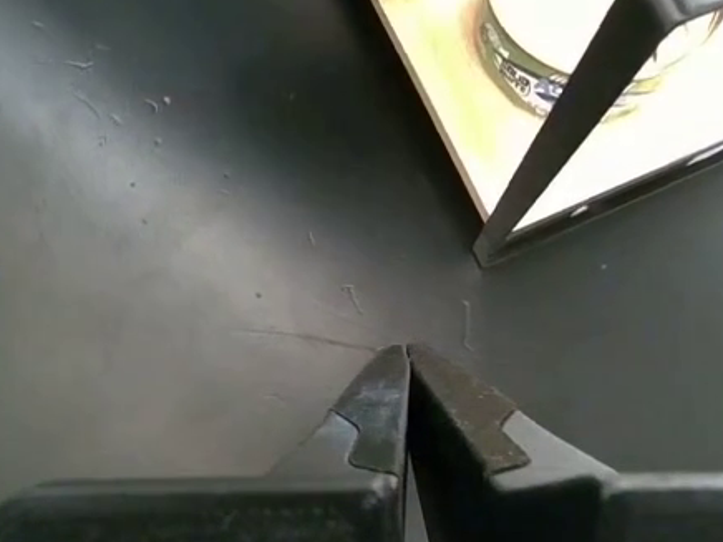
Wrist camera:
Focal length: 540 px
Is the surface at (609,290) more in the foreground than the surface at (342,421)? -> No.
What distance separates the surface at (571,133) from the camera, in cm? Just the number. -> 11.8
For this image, determine the depth of the surface at (88,257). In cm, please. Just the number. -> 26.8
Depth to the surface at (106,280), please. In cm, please. Just the number. -> 26.5
Measure how far the surface at (609,290) and the surface at (342,421) are from each other. In cm, please. Just the number. -> 21.1
